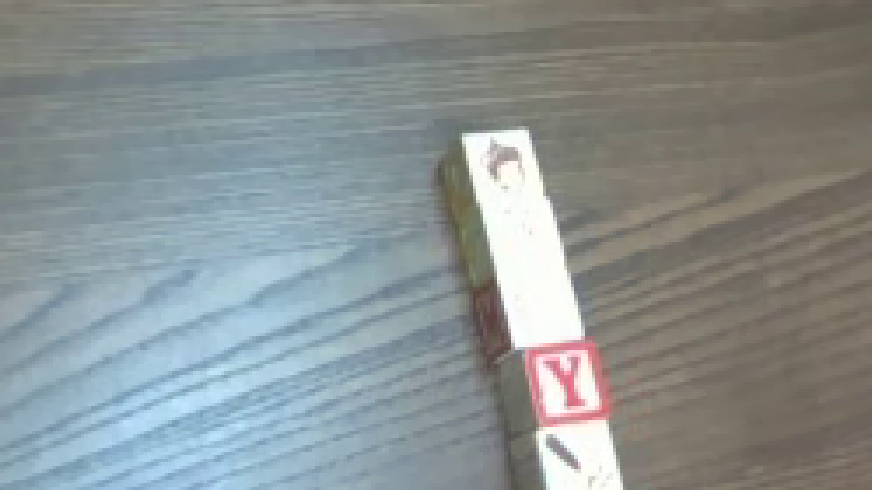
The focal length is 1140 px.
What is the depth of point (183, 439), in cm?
42.2
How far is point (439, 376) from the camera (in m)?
0.455
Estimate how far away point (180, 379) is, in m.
0.431
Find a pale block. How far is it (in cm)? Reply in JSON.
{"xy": [569, 477], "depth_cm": 41.7}
